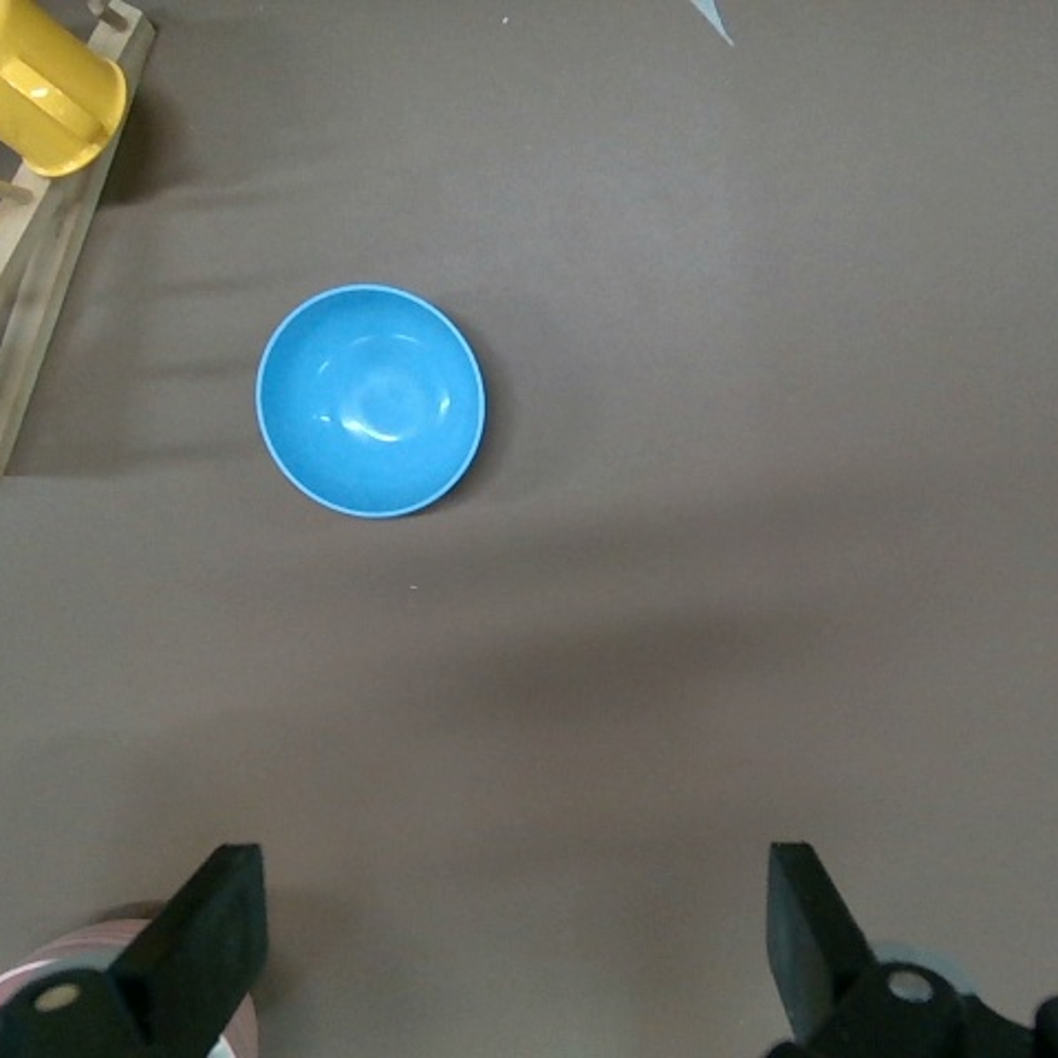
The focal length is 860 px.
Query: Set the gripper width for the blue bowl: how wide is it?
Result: 13.2cm
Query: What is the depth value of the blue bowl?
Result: 52.9cm
